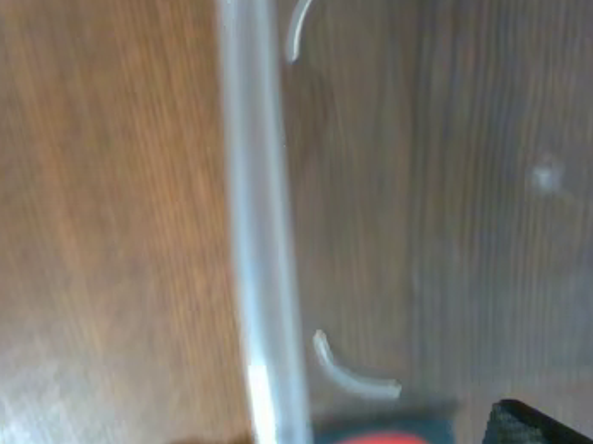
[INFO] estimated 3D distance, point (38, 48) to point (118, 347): 0.099 meters
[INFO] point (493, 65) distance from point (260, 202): 0.082 meters
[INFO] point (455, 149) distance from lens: 0.184 meters
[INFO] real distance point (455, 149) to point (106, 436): 0.155 meters
